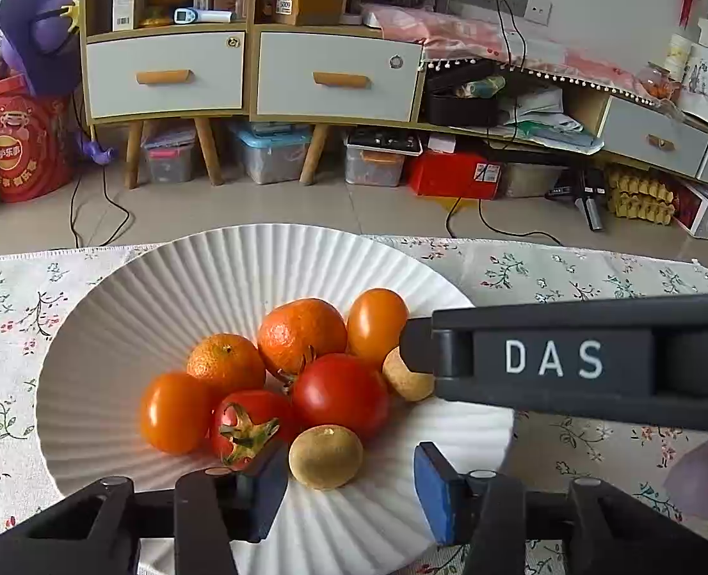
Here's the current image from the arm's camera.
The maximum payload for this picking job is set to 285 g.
> Estimate the camera's range to the white plate near x=108, y=366. (in mm)
approximately 188 millimeters
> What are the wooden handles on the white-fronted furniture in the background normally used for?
They are used for pulling the drawers open and pushing them shut.
> Which is farther from the spot the photo was taken from, the spot near x=554, y=359 or the surface at x=553, y=202?
the surface at x=553, y=202
> Distance of the small brown fruit near x=326, y=456 from the lens (mm)?
approximately 157 millimeters
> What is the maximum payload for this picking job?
The maximum payload is 285 g.
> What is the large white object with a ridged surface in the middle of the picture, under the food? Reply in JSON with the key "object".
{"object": "plate"}
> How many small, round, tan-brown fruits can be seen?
Two small, round, tan-brown fruits can be seen.
